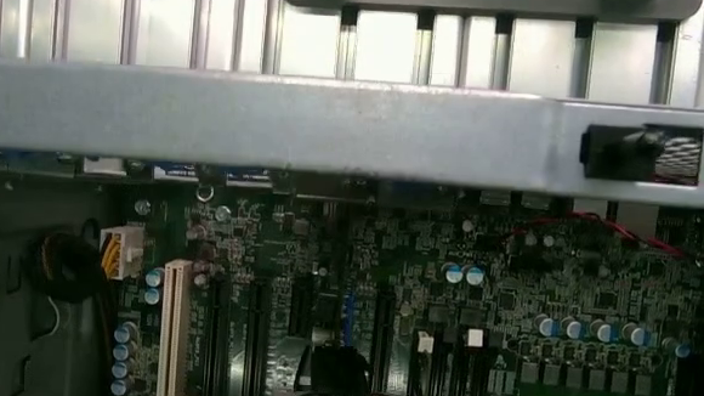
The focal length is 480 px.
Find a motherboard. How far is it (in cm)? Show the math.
Pixel: (503, 301)
Opposite edges: (119, 297), (694, 343)
Size in pixels = sqrt((694 - 119)^2 + (343 - 297)^2) = 577 px
Real size: about 27.9 cm
Distance = focal length * real size / size in pixels = 480 * 27.9 / 577 = 23.2 cm
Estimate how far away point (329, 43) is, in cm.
25.3
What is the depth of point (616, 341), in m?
0.224
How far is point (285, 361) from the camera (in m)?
0.239
